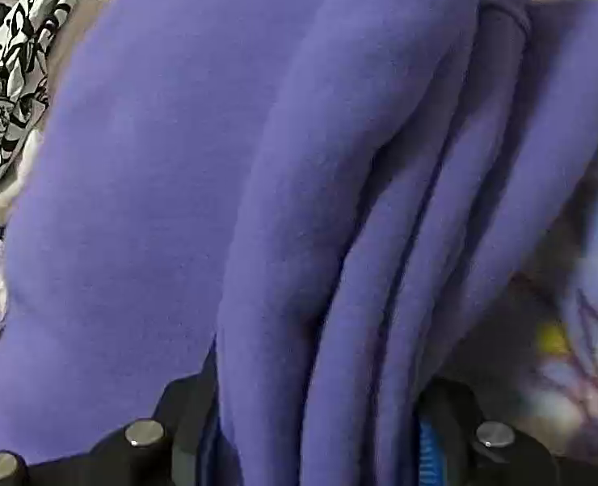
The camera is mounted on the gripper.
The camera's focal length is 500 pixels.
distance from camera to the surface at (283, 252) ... 8.6 centimeters
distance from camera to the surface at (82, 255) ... 13.4 centimeters
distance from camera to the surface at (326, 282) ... 8.7 centimeters
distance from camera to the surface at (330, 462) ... 7.8 centimeters
